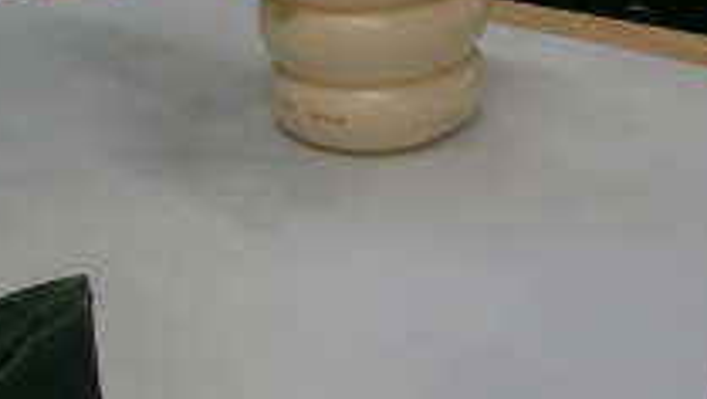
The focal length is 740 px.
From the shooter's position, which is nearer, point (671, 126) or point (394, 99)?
point (394, 99)

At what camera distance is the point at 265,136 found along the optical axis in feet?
1.168

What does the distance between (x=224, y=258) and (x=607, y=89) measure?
0.710ft

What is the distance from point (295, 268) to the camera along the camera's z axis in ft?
0.870

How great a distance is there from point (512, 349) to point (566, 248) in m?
0.058

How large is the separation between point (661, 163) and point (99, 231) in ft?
0.764

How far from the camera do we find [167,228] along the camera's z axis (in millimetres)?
293

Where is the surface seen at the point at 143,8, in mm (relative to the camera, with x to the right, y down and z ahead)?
(-149, -134, 534)

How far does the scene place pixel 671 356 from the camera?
0.715 ft

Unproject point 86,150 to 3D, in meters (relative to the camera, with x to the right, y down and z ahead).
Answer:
(-0.128, -0.023, 0.353)

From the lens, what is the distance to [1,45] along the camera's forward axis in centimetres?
48.8

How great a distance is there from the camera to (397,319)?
23.9cm

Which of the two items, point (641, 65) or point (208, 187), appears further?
point (641, 65)

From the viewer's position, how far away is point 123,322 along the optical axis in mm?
245

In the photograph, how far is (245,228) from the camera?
0.950ft

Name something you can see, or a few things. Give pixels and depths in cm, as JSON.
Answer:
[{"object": "holder", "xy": [373, 15], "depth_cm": 29.9}]

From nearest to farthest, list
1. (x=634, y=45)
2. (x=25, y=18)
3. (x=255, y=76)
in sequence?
1. (x=255, y=76)
2. (x=634, y=45)
3. (x=25, y=18)

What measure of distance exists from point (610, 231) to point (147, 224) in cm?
17.9
